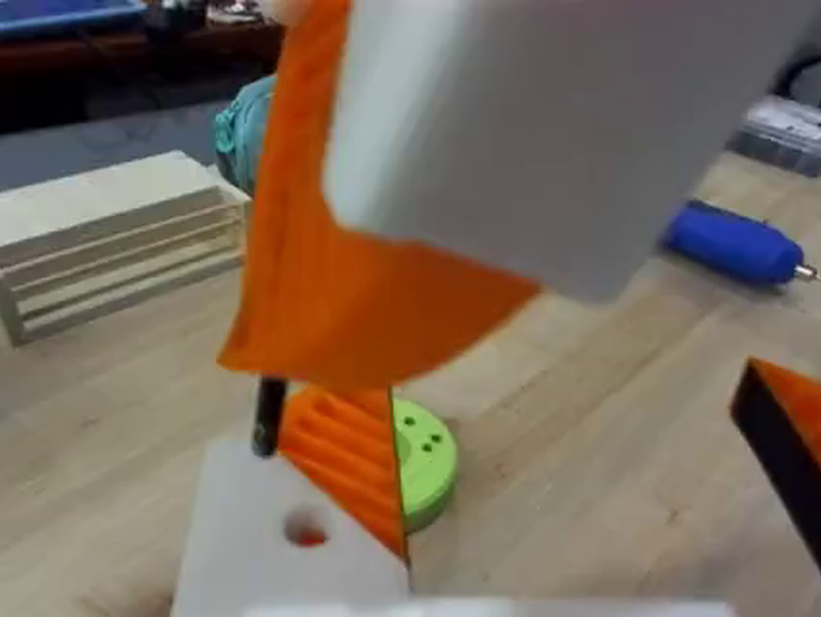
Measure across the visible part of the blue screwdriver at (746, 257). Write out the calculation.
Physical span ~ 4.5 cm
Edge pixels: (738, 277), (762, 223)
Span in pixels = sqrt((762 - 738)**2 + (277 - 223)**2) = 59 px
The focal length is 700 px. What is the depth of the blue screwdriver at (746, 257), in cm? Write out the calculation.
Distance = focal length * physical span / span in pixels = 700 * 4.5 / 59 = 53.4 cm
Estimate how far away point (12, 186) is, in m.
1.197
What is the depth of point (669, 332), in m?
0.504
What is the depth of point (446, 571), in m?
0.336
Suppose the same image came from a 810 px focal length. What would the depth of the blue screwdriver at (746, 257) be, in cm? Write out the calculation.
Distance = focal length * physical span / span in pixels = 810 * 4.5 / 59 = 61.8 cm
